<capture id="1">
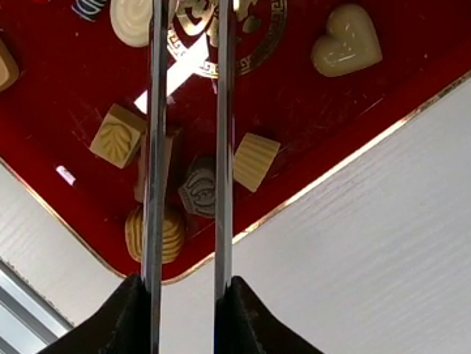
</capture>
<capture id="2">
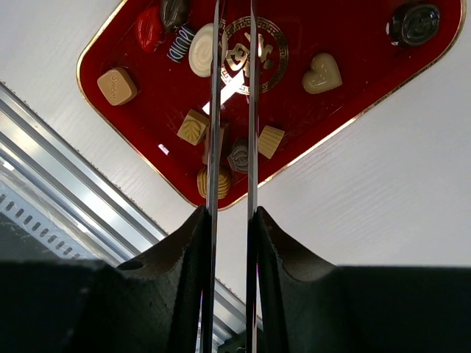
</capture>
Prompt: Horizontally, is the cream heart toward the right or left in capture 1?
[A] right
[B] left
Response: [A]

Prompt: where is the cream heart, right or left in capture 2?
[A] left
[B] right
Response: [B]

